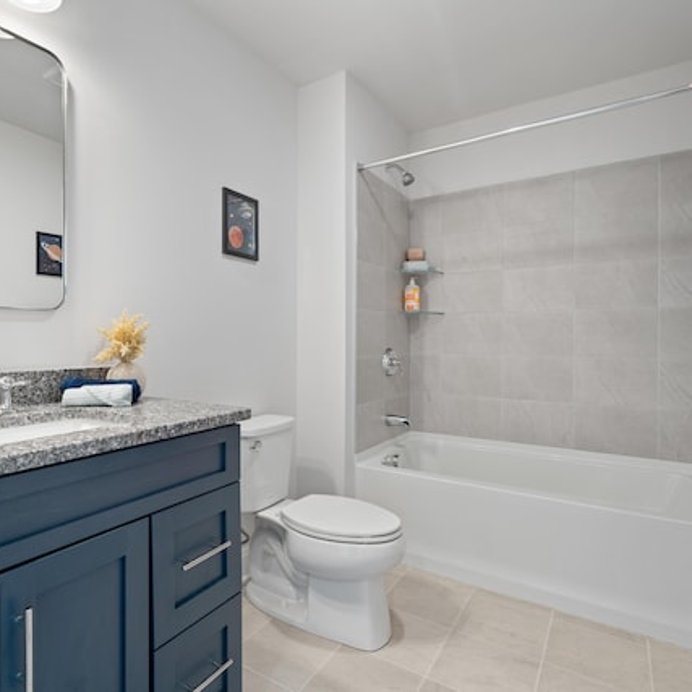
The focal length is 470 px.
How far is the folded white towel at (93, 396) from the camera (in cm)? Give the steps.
Edges: (61, 395), (133, 394)
True size ~ 21.0 cm
Size in pixels = sqrt((133 - 61)**2 + (395 - 394)**2) = 72 px
Distance from the camera = focal length * true size / size in pixels = 470 * 21.0 / 72 = 137.1 cm
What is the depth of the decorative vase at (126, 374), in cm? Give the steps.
Edges: (108, 369), (146, 385)
True size ~ 13.5 cm
Size in pixels = sqrt((146 - 108)**2 + (385 - 369)**2) = 41 px
Distance from the camera = focal length * true size / size in pixels = 470 * 13.5 / 41 = 154.8 cm
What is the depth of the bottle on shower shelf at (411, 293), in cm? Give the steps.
Edges: (412, 277), (412, 312)
True size ~ 22.5 cm
Size in pixels = 312 - 277 = 35 px
Distance from the camera = focal length * true size / size in pixels = 470 * 22.5 / 35 = 302.1 cm
